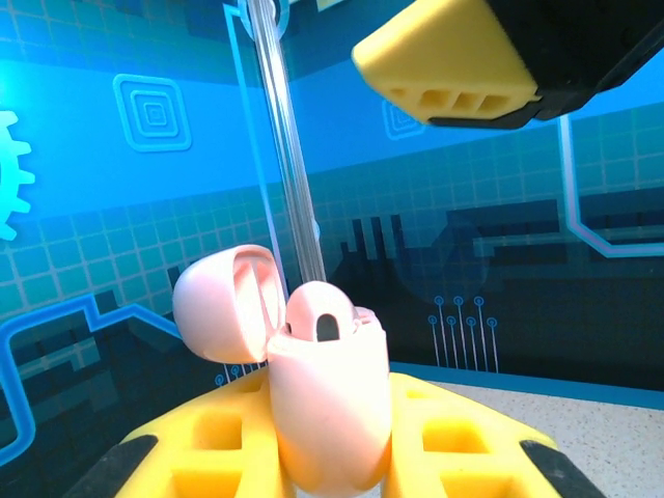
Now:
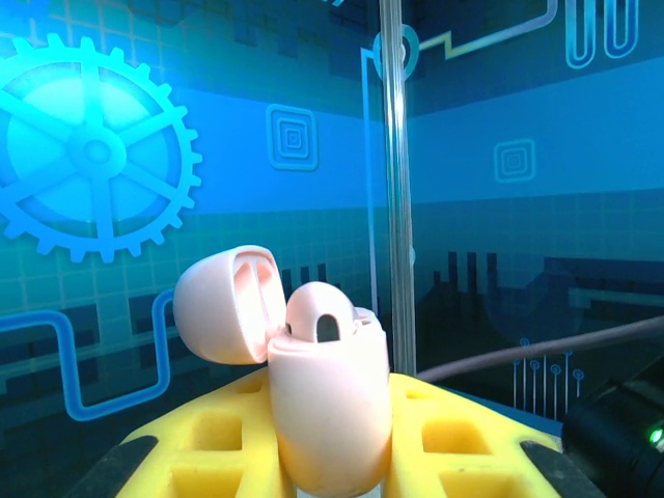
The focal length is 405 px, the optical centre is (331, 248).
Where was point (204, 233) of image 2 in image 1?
[53, 241]
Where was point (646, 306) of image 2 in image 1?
[544, 245]
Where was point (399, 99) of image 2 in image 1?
[277, 60]
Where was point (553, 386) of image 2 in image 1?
[471, 338]
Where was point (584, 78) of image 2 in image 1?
hidden
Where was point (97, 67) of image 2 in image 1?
out of view
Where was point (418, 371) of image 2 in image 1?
hidden
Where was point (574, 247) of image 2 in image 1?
[472, 197]
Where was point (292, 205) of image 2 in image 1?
[166, 193]
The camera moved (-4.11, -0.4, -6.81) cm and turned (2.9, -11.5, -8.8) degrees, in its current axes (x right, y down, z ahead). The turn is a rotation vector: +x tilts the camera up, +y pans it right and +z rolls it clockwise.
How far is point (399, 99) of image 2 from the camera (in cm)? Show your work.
In image 1: (277, 60)
Lens distortion: small
With the camera's turn undone = (277, 60) rotated by (-2.9, 11.5, 8.8) degrees = (386, 85)
Disparity in y = 85 - 99 = -14 px
Pixels from centre = 85 - 248 = -163 px
Depth = (focal length * move down - pixels from centre * move ahead) / disparity = (405 * (-0.4) - (-163) * (-6.81)) / (-14) = (-162 - 1110.03) / (-14) = -1272.03 / (-14) = 90.9 cm
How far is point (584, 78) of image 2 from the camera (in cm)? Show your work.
In image 1: hidden, so can't triangulate
Depth by eye ≈ 64.7 cm
